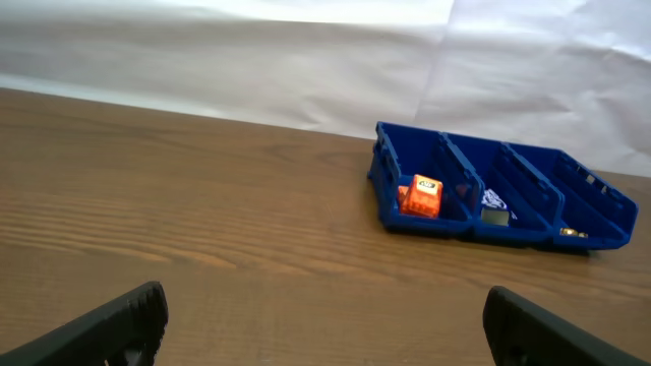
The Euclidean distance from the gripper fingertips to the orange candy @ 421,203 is thirty-one centimetres.
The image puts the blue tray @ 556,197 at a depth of thirty-eight centimetres.
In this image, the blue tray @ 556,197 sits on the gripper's right.
